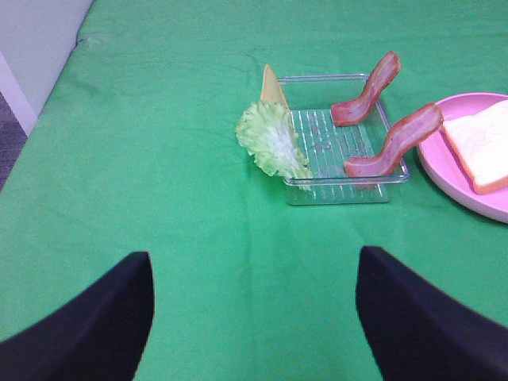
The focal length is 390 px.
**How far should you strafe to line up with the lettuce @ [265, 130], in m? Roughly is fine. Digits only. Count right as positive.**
+0.02

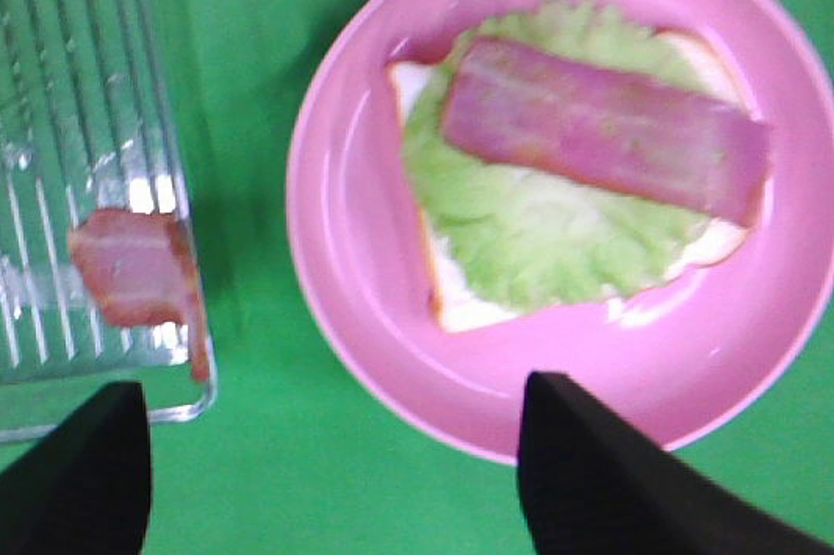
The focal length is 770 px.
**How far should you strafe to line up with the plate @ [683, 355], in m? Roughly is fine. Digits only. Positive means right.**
+0.15

